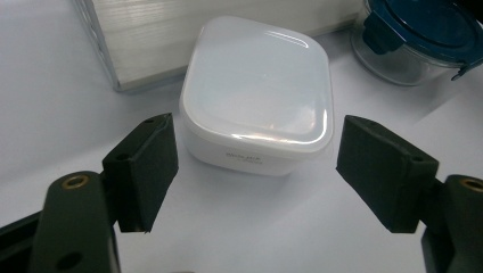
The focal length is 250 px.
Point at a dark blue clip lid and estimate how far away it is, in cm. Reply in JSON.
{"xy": [422, 29], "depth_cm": 26.3}
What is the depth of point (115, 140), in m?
0.205
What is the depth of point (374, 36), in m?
0.278
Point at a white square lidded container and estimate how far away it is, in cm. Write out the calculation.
Location: (256, 97)
Edges: (185, 81), (333, 117)
Apparent size = √((333 - 185)² + (117 - 81)²) = 152 px
True size ≈ 11.1 cm
Depth = focal length · true size / apparent size = 250 · 11.1 / 152 = 18.3 cm
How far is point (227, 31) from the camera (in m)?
0.205
